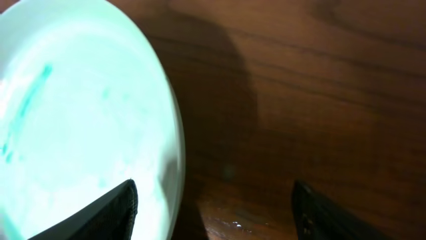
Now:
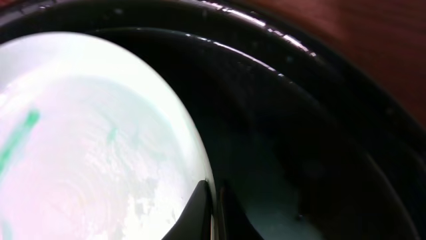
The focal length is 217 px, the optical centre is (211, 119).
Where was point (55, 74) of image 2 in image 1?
out of view
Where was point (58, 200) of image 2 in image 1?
out of view
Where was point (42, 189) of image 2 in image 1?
out of view
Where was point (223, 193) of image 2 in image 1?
on the gripper
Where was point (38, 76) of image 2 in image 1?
out of view
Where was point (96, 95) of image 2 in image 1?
out of view
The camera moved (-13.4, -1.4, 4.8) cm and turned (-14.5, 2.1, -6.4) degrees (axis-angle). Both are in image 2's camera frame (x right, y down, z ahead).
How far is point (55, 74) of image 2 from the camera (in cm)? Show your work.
Match in image 1: out of view, so can't triangulate
Depth by eye ≈ 13.4 cm
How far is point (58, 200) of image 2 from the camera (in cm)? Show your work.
Match in image 1: out of view, so can't triangulate
Depth by eye ≈ 12.5 cm
